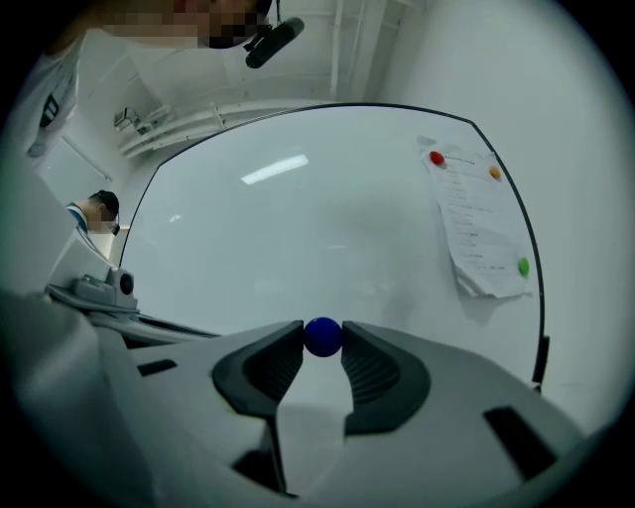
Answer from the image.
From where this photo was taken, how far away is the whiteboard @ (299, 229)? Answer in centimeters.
20.7 centimeters.
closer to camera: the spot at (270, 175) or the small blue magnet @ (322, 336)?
The small blue magnet @ (322, 336).
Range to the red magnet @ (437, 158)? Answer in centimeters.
20.2 centimeters.
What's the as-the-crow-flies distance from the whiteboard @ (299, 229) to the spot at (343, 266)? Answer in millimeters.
80 millimeters.
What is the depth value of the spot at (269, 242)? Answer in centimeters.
20.8 centimeters.
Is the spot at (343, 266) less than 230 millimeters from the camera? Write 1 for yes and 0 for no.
1
